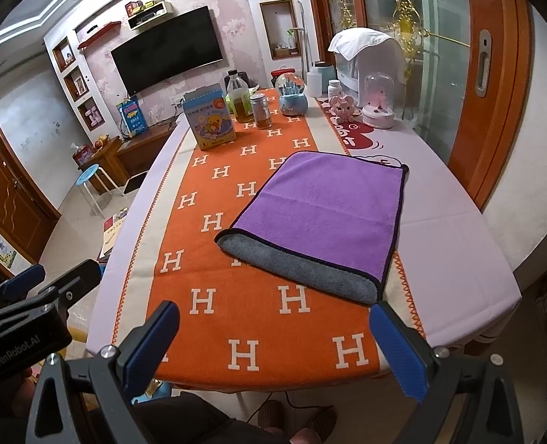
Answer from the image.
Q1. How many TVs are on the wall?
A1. There is one TV on the wall.

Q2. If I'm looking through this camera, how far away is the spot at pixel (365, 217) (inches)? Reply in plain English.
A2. The distance from the camera to the spot at pixel (365, 217) is 15.8 inches.

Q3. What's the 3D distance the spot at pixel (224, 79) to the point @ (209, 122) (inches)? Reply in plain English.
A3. The spot at pixel (224, 79) and the point @ (209, 122) sit about 71.0 inches from each other.

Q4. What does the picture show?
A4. It shows a home interior seen from above a covered dining table, with black grippers reaching in from the near side.

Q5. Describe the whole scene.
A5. A table covered with an orange cloth patterned with white H letters stands in a room, with a purple and grey fabric piece lying on it. Boxes, bottles, a can and other small items are gathered at the far end. Behind it are a wall-mounted TV, shelves and a wood-framed glass door, and black gripper parts show at the lower edges.

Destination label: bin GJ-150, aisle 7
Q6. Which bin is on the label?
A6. Bin GJ-150

